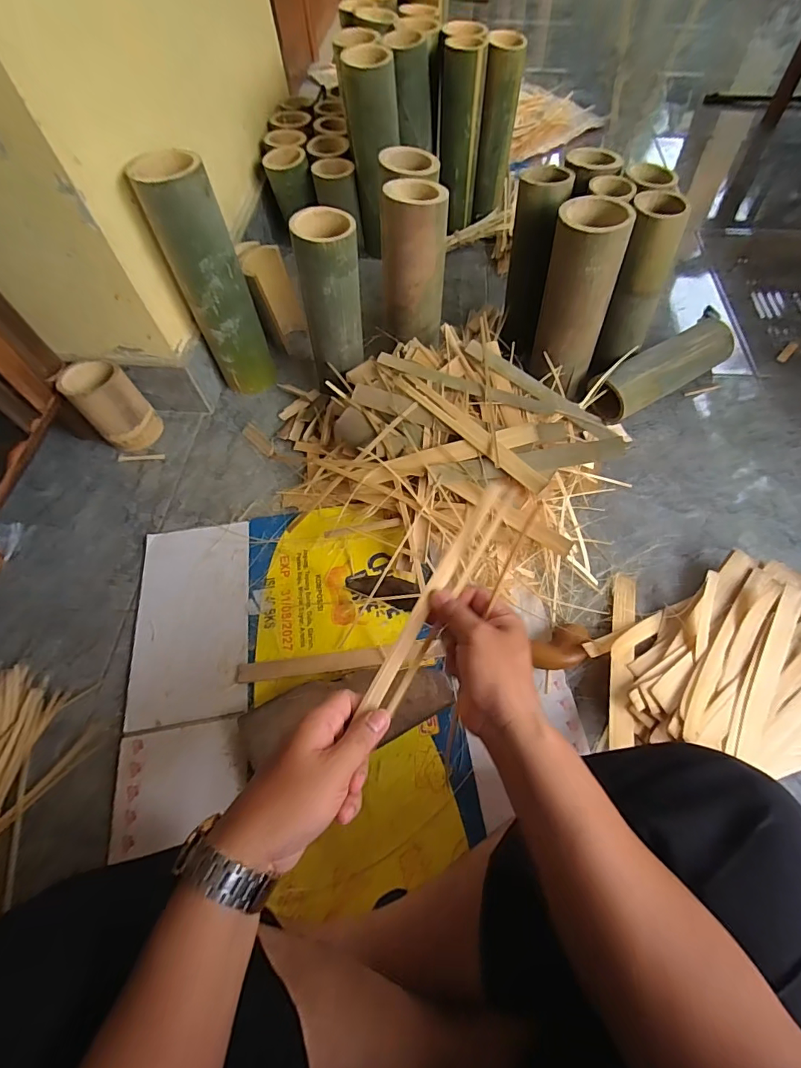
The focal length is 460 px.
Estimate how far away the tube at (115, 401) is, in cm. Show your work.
Edge pixels: (73, 362), (152, 446)
Actual span ≈ 18.4 cm
Apparent span = √((152 − 73)² + (446 − 362)²) = 115 px
Distance from the camera = focal length × actual span / apparent span = 460 × 18.4 / 115 = 73.6 cm
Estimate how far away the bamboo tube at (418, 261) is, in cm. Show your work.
Edge pixels: (413, 178), (413, 339)
Actual span ≈ 25.7 cm
Apparent span = 339 − 178 = 161 px
Distance from the camera = focal length × actual span / apparent span = 460 × 25.7 / 161 = 73.4 cm
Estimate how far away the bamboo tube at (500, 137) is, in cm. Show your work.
Edge pixels: (508, 28), (491, 212)
Actual span ≈ 37.0 cm
Apparent span = √((508 − 491)² + (212 − 28)²) = 185 px
Distance from the camera = focal length × actual span / apparent span = 460 × 37.0 / 185 = 92.0 cm
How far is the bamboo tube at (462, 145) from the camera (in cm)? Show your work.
Edge pixels: (466, 33), (451, 232)
Actual span ≈ 40.2 cm
Apparent span = √((466 − 451)² + (232 − 33)²) = 200 px
Distance from the camera = focal length × actual span / apparent span = 460 × 40.2 / 200 = 92.5 cm
